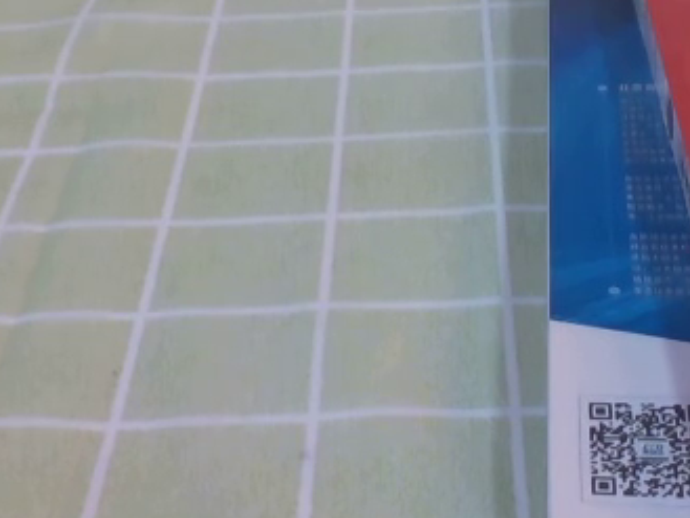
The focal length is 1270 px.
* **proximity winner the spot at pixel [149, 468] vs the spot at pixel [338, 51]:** spot at pixel [149, 468]
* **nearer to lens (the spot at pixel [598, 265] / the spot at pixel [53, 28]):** spot at pixel [598, 265]
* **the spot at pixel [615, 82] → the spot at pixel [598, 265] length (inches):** 3.3
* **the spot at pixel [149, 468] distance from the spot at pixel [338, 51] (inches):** 7.4
